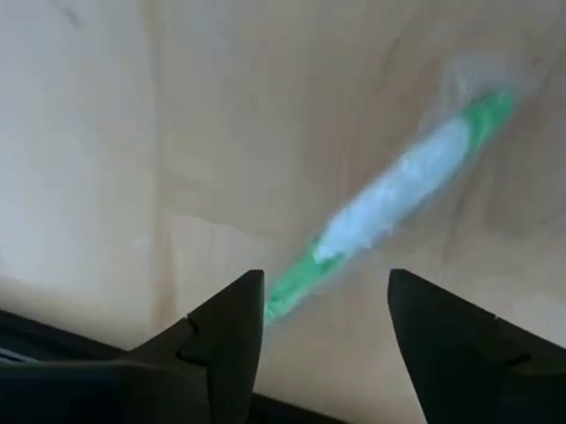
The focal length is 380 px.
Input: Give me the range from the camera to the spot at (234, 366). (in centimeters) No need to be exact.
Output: 7
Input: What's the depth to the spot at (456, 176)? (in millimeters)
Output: 114
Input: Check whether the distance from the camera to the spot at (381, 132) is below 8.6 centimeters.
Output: no
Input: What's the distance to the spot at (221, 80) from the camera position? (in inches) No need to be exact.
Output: 4
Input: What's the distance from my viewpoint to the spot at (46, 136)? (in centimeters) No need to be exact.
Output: 15
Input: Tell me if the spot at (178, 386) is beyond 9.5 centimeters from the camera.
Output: no
